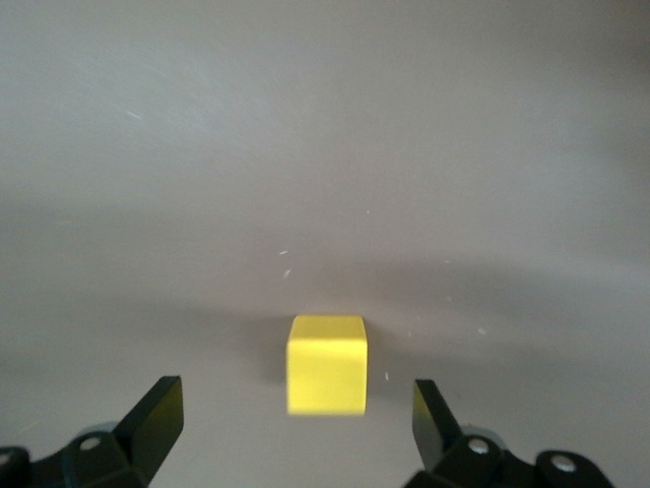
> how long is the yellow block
67 millimeters
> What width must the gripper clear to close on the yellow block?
47 millimeters
